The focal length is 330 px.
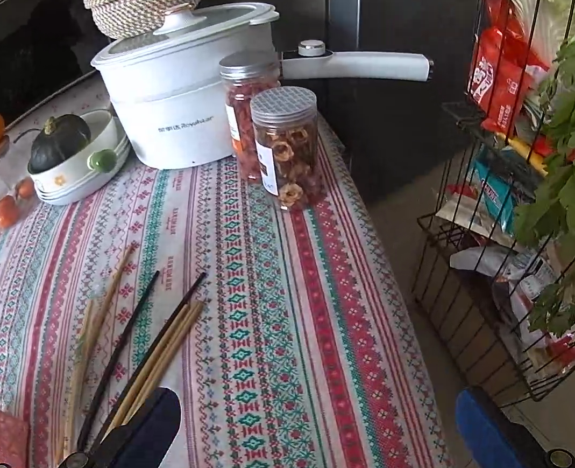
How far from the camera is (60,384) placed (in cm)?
23.9

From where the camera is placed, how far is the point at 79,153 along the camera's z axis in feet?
1.187

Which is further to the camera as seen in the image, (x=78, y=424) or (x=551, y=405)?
(x=551, y=405)

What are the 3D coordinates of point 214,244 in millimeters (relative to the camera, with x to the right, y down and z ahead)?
(-73, 9, 328)

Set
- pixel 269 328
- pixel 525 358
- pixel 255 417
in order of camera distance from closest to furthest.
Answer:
pixel 255 417, pixel 269 328, pixel 525 358

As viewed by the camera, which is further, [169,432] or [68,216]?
[68,216]

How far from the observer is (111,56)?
0.299m

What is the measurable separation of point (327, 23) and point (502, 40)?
330 mm

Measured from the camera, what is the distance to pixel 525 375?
0.939 ft

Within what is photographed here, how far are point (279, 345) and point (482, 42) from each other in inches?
13.35

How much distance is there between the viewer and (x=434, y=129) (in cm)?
72.8

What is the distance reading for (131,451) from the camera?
69 millimetres

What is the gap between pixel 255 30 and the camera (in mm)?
314

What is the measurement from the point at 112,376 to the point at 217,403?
105mm

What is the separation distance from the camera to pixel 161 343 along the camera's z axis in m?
0.256

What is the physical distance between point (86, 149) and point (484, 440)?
471 mm

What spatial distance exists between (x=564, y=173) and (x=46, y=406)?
1.370 ft

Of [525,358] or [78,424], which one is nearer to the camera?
[78,424]

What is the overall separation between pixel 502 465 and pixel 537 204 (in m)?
0.129

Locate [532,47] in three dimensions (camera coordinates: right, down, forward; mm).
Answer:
(192, -170, 188)

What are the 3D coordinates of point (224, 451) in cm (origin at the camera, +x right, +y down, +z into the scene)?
(-4.9, 14.9, 19.5)

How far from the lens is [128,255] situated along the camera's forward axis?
0.331m

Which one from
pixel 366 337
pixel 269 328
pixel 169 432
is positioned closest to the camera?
pixel 169 432
